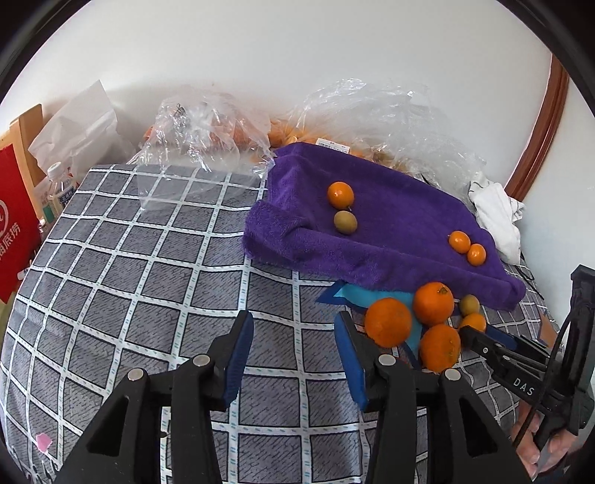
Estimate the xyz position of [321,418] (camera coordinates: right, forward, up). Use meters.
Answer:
(0.018, 0.119, -0.101)

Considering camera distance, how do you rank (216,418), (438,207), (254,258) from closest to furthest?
(216,418) → (254,258) → (438,207)

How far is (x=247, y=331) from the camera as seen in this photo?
0.10 m

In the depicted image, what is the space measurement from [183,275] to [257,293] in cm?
6.2

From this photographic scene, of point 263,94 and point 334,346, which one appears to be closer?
point 334,346

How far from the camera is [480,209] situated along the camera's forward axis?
0.37 meters

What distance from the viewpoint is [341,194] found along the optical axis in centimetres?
24.9

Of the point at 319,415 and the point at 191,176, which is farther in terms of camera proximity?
the point at 191,176

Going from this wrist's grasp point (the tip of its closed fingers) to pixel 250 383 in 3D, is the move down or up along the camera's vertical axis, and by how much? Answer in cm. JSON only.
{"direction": "down", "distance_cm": 4.3}

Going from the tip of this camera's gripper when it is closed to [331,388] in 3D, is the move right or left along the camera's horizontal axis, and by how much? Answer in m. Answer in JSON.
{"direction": "right", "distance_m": 0.025}

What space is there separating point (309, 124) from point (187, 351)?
15.02 inches

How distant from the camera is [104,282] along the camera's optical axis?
14.0 cm

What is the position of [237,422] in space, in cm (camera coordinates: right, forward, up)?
(-3.4, 10.8, -9.7)

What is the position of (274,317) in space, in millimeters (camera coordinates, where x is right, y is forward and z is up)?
(-14, 161, -42)

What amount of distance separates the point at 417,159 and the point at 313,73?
0.26 meters

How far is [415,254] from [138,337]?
287mm

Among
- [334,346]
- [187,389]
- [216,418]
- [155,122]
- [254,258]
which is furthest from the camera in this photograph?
[155,122]

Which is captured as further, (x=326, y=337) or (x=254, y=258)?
(x=254, y=258)

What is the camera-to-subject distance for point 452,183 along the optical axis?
40.9 cm

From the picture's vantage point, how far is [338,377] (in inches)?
5.56

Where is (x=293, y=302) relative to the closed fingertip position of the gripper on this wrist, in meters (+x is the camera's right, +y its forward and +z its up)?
(0.000, 0.046, 0.001)

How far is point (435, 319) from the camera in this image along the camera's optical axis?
0.564 feet

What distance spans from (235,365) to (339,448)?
0.315ft

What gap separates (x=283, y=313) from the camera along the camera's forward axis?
166mm

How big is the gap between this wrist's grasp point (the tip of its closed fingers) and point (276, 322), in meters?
0.03

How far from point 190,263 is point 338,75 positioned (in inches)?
16.73

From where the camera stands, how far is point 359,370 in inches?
2.87
